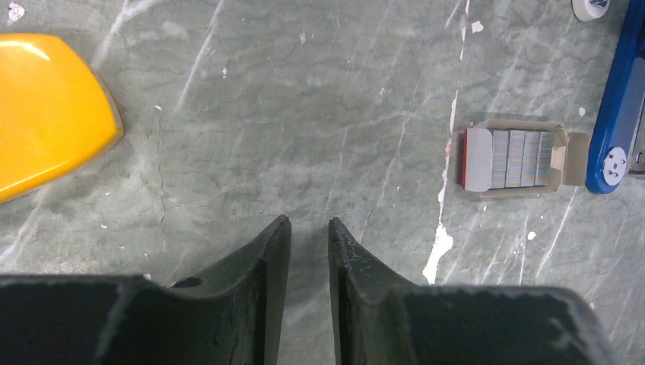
<question>Give the depth of the staples at (521, 148) relative to the camera. Round it. Tell me briefly.</question>
<answer>20 centimetres or so.</answer>
<question>What's the distance from my viewpoint to the orange-yellow block at (46, 106)? Round it. Answer in a sentence.</question>
<answer>It's about 10 centimetres away.</answer>
<question>camera to pixel (296, 55) longer than camera to the stapler at (616, 91)? True or false?</question>
<answer>False</answer>
<question>Which is closer to the camera if you compare pixel (308, 209) and pixel (94, 137)? Tell me briefly.</question>
<answer>Pixel (94, 137), I think.</answer>
